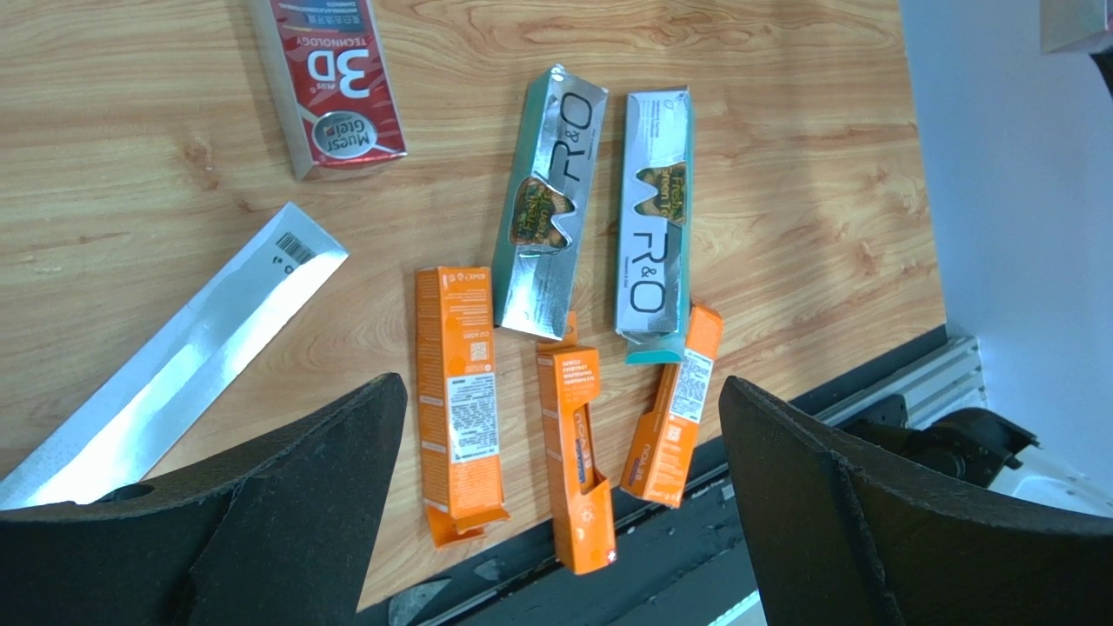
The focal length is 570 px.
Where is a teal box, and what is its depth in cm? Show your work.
Location: (651, 222)
Edges: (650, 363), (660, 90)
Apparent size = √((660 − 650)² + (363 − 90)²) = 273 px
Physical size ≈ 20.9 cm
Depth = focal length × physical size / apparent size = 570 × 20.9 / 273 = 43.6 cm
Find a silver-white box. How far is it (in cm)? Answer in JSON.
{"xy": [549, 209], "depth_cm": 38.4}
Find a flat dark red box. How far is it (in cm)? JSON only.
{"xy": [327, 77], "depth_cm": 31.3}
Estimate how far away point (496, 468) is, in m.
0.37
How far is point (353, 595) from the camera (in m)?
0.11
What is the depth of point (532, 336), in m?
0.39
